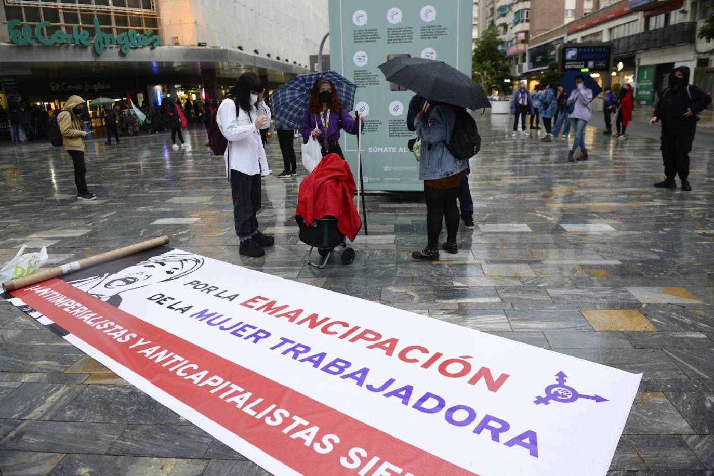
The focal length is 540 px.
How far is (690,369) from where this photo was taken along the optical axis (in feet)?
10.4

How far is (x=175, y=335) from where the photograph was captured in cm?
376

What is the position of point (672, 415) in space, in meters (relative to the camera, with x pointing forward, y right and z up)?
(2.74, 1.61, -0.91)

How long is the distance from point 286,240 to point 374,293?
6.58 feet

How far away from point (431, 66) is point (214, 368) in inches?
123

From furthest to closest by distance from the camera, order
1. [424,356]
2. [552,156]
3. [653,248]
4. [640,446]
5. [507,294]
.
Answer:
[552,156] > [653,248] > [507,294] > [424,356] > [640,446]

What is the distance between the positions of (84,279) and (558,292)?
4.19 m

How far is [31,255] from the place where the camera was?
5.15m

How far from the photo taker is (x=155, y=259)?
18.1 ft

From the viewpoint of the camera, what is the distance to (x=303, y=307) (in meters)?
4.20

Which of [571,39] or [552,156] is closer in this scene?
[552,156]

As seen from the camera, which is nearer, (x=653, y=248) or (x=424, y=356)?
(x=424, y=356)

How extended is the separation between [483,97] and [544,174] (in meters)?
6.18

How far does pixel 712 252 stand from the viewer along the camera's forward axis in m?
5.28

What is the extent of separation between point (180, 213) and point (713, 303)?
6490 millimetres

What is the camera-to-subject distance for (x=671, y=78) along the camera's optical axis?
7.80 metres

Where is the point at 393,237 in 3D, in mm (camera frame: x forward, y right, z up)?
(6156, 419, 3)

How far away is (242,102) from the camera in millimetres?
5152

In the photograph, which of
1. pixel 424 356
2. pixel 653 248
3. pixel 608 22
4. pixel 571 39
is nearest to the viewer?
pixel 424 356

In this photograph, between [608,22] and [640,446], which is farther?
[608,22]

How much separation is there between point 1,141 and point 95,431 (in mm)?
27144

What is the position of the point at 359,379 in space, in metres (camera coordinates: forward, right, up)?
(3.16, 0.02, -0.83)

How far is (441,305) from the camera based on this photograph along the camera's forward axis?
418 cm
